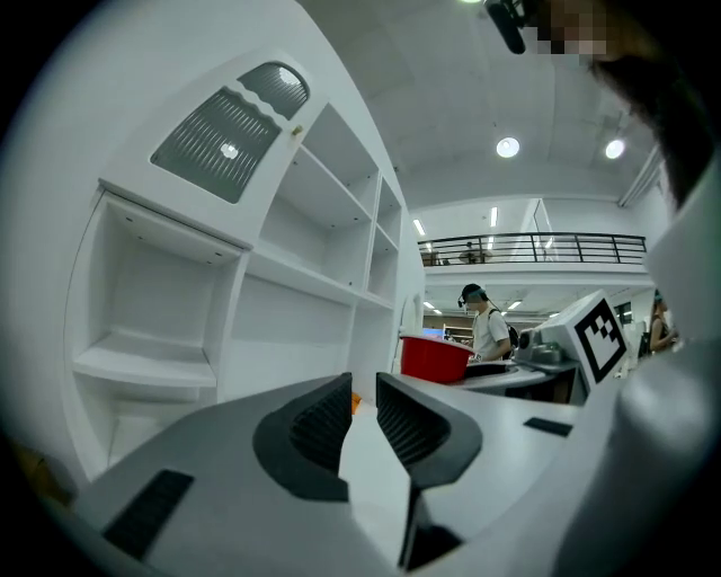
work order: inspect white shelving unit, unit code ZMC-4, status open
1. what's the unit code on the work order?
ZMC-4
2. Between the spot near [434, 360] and the spot at pixel [423, 174], what's closest to the camera?
The spot near [434, 360]
3. How far is the spot at pixel [326, 392] away from the spot near [434, 360] (inches)?
3.6 inches
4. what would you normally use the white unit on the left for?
storing or displaying things
5. How far apart are the spot at pixel [278, 300] and the spot at pixel [423, 174] in real space, point to point (inches)?
221.8 inches
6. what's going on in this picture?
a gripper with black ridged fingers is in front of a white shelving unit in a bright indoor space, with a person in a white shirt and dark cap in the background.
7. What depth would a depth sensor at the camera report for the spot at pixel [326, 392] (inches)?
3.2 inches
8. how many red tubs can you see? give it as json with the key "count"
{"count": 1}
